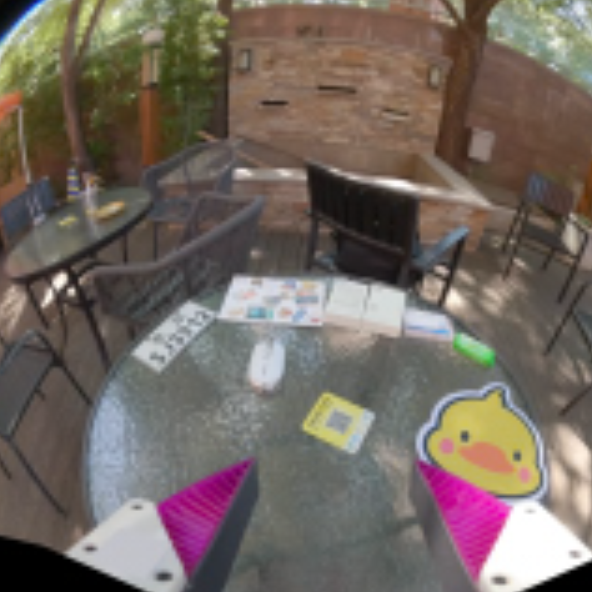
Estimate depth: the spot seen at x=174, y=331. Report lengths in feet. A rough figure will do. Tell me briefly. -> Roughly 2ft.
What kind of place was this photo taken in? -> It looks like an outdoor patio with tables, chairs, trees and a stone wall.
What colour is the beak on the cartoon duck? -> The duck's beak is orange.
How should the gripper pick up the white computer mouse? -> Grip it gently by its two long sides and lift it straight up.
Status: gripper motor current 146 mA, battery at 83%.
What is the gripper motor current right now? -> 146 mA
